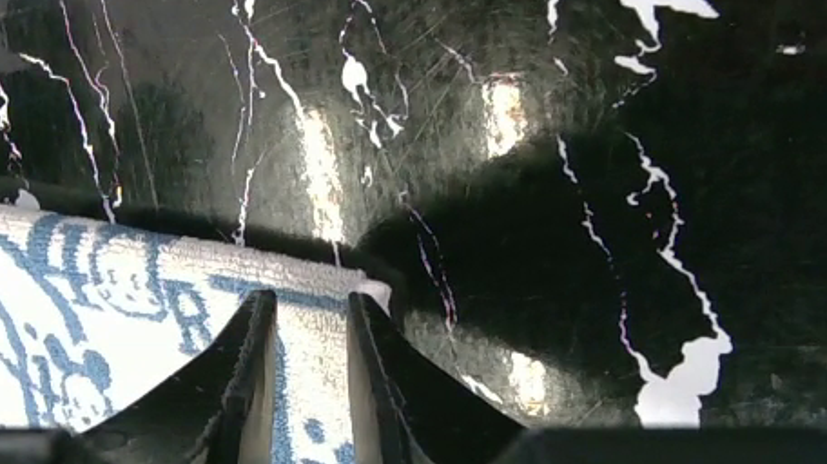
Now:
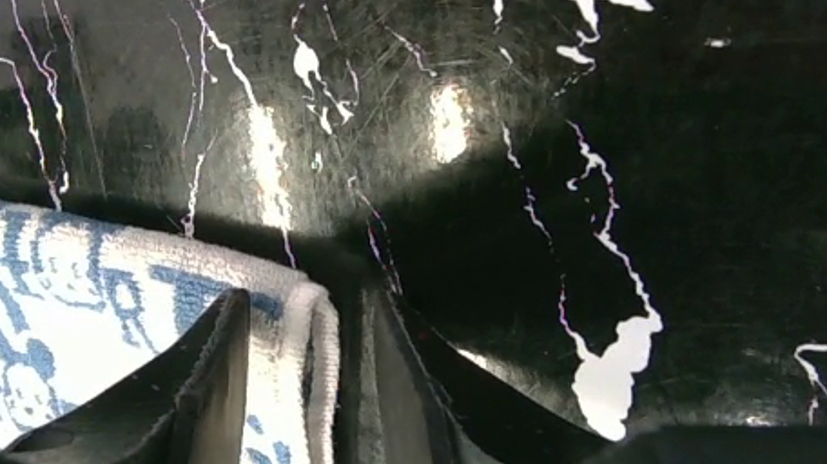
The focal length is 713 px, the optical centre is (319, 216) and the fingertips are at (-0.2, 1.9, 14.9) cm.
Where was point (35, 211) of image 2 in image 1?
[91, 224]
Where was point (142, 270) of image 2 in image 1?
[201, 281]
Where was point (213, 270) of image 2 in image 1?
[272, 277]
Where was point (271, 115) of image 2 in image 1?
[319, 129]
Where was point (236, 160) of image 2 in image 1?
[285, 174]
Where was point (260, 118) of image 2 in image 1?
[309, 133]
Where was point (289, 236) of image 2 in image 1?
[339, 250]
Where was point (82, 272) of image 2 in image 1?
[141, 283]
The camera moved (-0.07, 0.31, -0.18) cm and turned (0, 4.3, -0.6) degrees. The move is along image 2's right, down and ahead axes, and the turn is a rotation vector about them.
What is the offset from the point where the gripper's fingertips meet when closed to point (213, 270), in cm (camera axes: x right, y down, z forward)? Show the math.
In image 1: (272, 277)
Lens distortion: small
Corrected for the turn = (272, 277) rotated by (0, -4.3, 0.6) degrees = (217, 277)
Disparity in y = 277 - 270 = 7 px, too small to triangulate
Depth by eye ~ 15.8 cm
Right of the camera = (x - centre x) * depth / focal length = (213 - 319) * 15.8 / 713 = -2.3 cm
Down from the camera = (y - centre y) * depth / focal length = (270 - 216) * 15.8 / 713 = 1.2 cm
Offset = (right, down, depth) - fingertips = (-2.3, 1.2, 15.8) - (-0.2, 1.9, 14.9) = (-2.1, -0.7, 0.9) cm
Would closing now pinch that exact spot? maybe
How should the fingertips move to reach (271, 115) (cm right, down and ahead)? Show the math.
In image 1: (319, 129)
Lens distortion: small
Corrected for the turn = (319, 129) rotated by (0, -4.3, 0.6) degrees = (266, 128)
Disparity in y = 128 - 115 = 13 px
Pixels from centre = 128 - 216 = -88 px
Depth = (focal length * move down - pixels from centre * move ahead) / disparity = (713 * 0.31 - (-88) * (-0.18)) / 13 = (221.03 - 15.84) / 13 = 205.19 / 13 = 15.8 cm
Right of the camera = (x - centre x) * depth / focal length = (271 - 319) * 15.8 / 713 = -1.1 cm
Down from the camera = (y - centre y) * depth / focal length = (115 - 216) * 15.8 / 713 = -2.2 cm
Offset = (right, down, depth) - fingertips = (-1.1, -2.2, 15.8) - (-0.2, 1.9, 14.9) = (-0.9, -4.1, 0.9) cm
Would closing now pinch that exact spot? no
